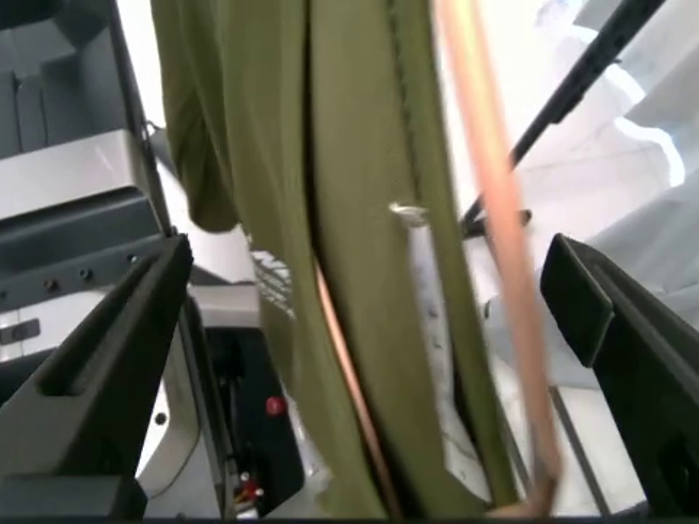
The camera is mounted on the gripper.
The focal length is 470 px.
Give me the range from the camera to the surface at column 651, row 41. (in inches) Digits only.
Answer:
54
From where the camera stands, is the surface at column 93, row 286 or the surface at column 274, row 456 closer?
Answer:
surface at column 93, row 286
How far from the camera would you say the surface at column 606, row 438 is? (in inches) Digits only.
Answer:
42
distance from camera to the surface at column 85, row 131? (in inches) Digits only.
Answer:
14
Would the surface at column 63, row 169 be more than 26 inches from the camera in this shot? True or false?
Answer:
False
